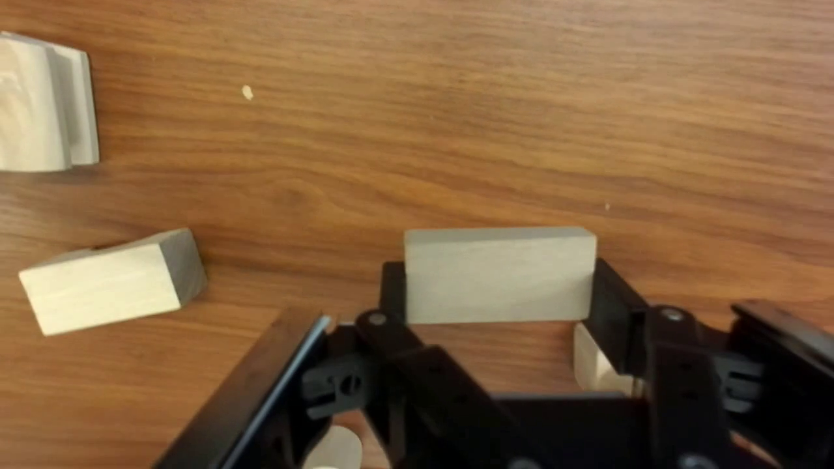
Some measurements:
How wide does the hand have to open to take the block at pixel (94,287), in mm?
~32 mm

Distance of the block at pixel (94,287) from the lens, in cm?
~20 cm

